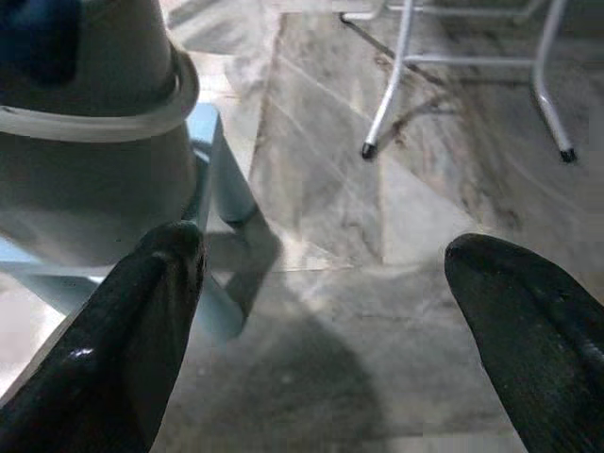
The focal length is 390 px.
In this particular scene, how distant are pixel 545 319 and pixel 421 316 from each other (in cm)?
70.1

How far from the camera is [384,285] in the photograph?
753 mm

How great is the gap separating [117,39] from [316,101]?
31.32 inches

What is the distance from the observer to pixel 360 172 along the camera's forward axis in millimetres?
891

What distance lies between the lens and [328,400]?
2.116 ft

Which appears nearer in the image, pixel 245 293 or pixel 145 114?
pixel 145 114

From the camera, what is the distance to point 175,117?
32.4cm

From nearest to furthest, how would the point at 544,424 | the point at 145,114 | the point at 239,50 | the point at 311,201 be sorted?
1. the point at 544,424
2. the point at 145,114
3. the point at 311,201
4. the point at 239,50

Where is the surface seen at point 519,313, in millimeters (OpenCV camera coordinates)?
(40, 16, 70)

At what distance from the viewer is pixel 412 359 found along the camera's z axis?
683 millimetres

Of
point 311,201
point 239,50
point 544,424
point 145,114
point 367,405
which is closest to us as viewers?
point 544,424

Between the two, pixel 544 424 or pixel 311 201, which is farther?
pixel 311 201

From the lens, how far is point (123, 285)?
0.214ft

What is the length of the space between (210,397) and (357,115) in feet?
2.395

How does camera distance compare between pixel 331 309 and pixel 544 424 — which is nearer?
pixel 544 424

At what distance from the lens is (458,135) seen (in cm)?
94.7

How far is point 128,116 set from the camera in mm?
285

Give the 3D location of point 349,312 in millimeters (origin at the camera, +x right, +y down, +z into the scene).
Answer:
(87, 164, 726)

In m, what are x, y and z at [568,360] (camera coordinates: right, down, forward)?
(0.041, 0.021, 0.059)

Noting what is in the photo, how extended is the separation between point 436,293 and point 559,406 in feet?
2.380

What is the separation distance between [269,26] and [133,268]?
127.9 cm

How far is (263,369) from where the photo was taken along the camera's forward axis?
670 mm

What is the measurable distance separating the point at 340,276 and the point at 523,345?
699mm
